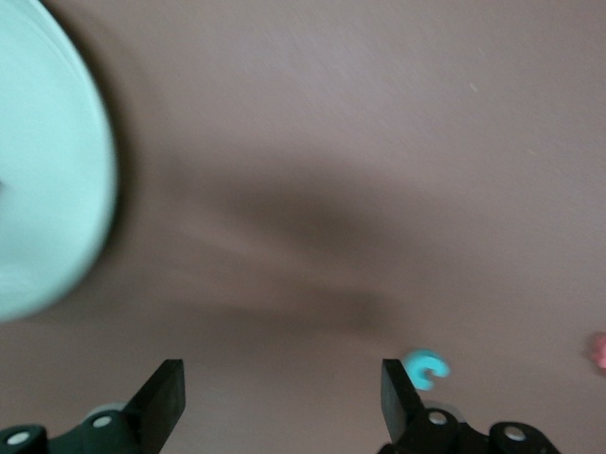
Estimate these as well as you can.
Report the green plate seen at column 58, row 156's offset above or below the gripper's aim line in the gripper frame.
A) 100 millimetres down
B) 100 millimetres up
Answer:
B)
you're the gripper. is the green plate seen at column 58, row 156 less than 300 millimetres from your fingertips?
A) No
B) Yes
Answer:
B)
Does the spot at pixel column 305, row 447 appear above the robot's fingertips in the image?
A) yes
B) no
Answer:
B)
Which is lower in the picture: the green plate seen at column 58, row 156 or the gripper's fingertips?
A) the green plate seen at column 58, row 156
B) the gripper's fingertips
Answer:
B)
